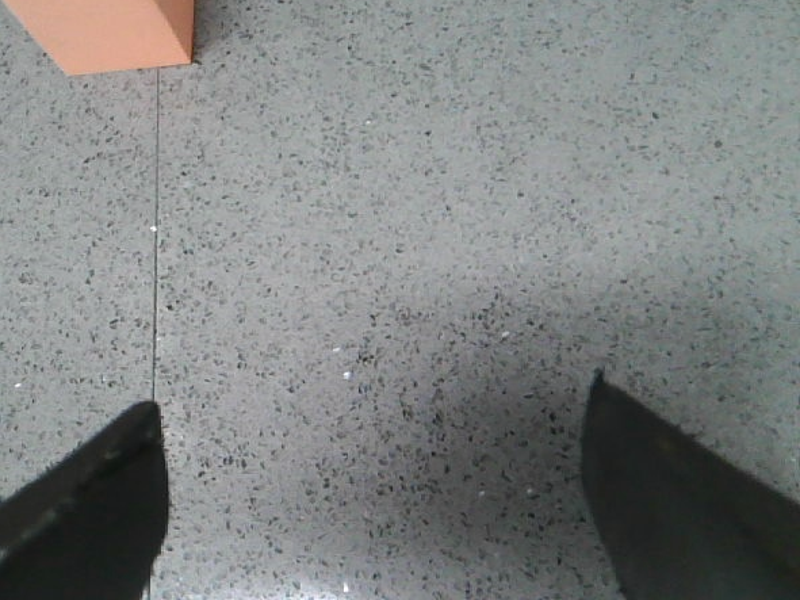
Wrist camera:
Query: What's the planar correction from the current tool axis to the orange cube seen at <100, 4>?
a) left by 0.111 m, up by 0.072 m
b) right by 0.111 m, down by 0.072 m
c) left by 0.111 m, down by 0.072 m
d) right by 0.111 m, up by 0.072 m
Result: a)
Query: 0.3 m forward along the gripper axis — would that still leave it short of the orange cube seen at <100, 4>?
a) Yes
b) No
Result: b)
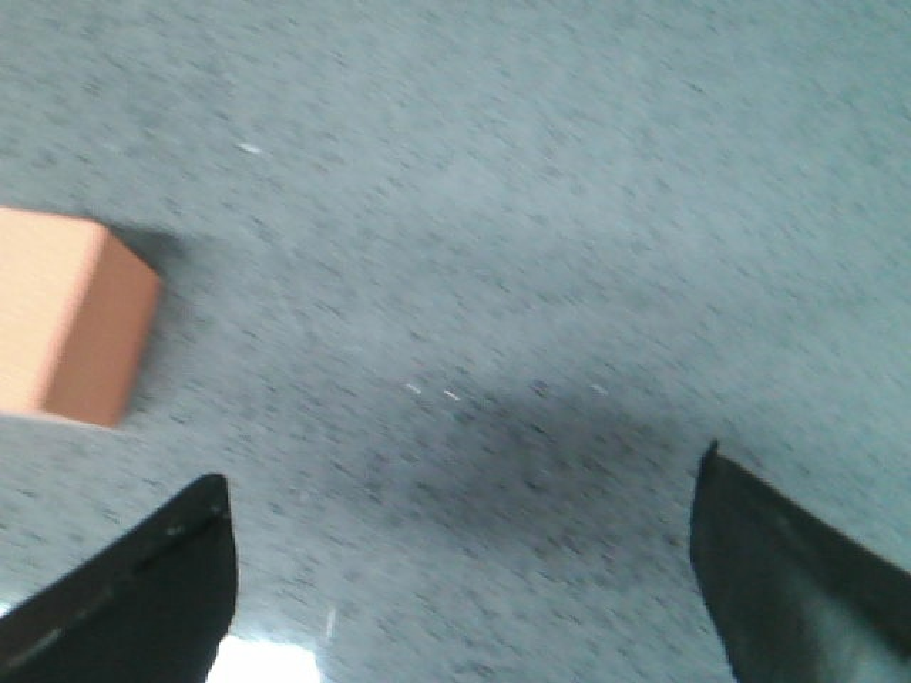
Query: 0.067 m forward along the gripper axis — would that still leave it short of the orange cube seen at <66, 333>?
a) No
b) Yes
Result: b)
